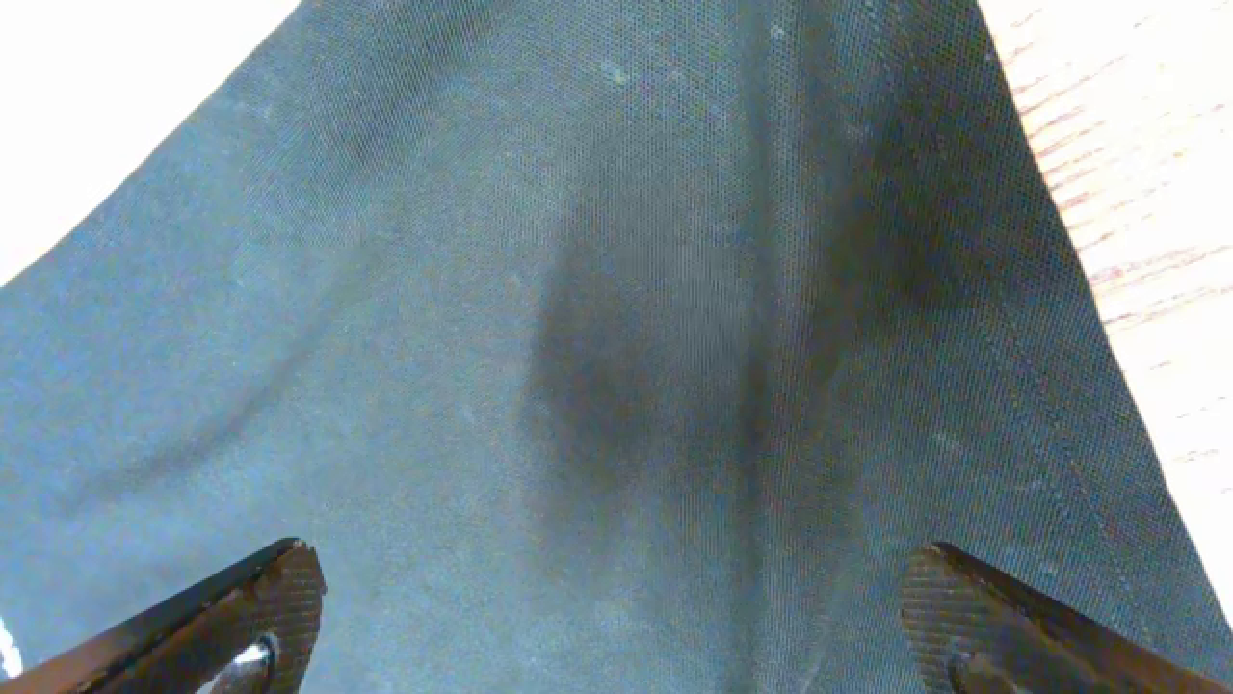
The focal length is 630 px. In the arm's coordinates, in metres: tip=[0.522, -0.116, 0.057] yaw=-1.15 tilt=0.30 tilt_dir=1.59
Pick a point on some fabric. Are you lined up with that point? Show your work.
Fabric: at (571, 307)
Spot straight below the gripper: (680, 419)
Offset right in the image ≈ -0.027 m
Offset up in the image ≈ 0.024 m
Image right, in the arm's axes = (cos(yaw), sin(yaw)) = (cos(-1.15), sin(-1.15)) = (0.408, -0.913)
Image up, in the arm's axes = (-sin(yaw), cos(yaw)) = (0.913, 0.408)
Move = offset right × image right + offset up × image up = -0.027 × (0.408, -0.913) + 0.024 × (0.913, 0.408) = (0.011, 0.034) m
Target = tip + move = (0.522, -0.116) + (0.011, 0.034) = (0.533, -0.082) m
Length of the move = √(0.011² + 0.034²) = 0.036 m
Lined up (within 0.02 m)? 0.036 ≥ 0.02, so no
